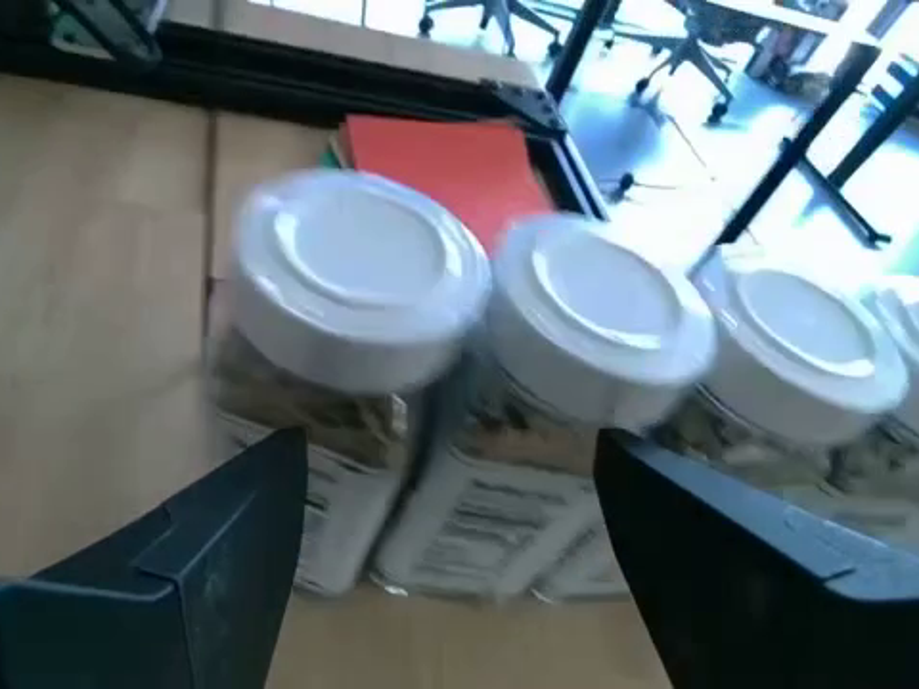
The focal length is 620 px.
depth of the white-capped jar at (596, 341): As far as I can tell, the white-capped jar at (596, 341) is 10.6 cm from the camera.
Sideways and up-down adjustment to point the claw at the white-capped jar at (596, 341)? To point right at the white-capped jar at (596, 341), I need to shift 2.3 cm to the right and 1.9 cm up.
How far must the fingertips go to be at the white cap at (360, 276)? The distance separating the white cap at (360, 276) from the fingertips is 3.5 cm.
